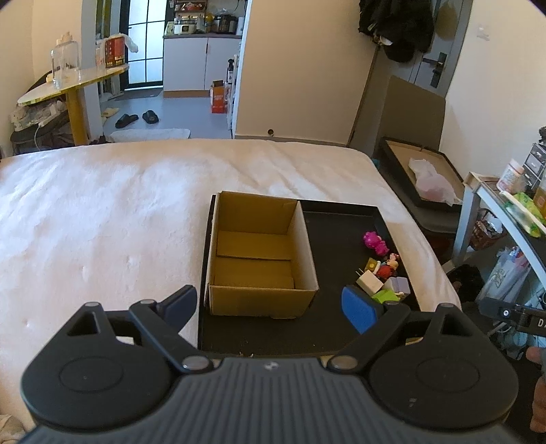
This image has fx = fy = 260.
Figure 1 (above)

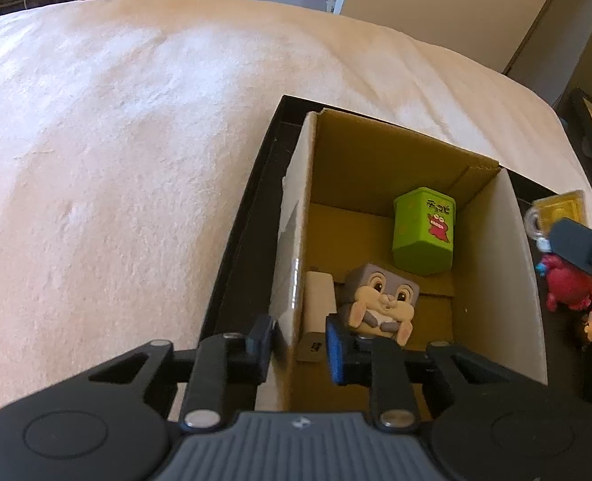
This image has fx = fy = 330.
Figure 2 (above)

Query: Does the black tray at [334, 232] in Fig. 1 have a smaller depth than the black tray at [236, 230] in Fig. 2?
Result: nope
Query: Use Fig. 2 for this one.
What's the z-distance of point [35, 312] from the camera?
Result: 18.8 centimeters
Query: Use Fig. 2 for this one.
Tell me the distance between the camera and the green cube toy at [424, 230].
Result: 21.5 centimeters
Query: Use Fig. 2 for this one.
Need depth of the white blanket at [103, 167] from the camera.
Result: 26.0 centimeters
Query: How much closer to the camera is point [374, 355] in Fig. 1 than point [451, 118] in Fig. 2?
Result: 34.0 centimeters
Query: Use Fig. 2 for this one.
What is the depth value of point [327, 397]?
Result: 19.3 centimeters
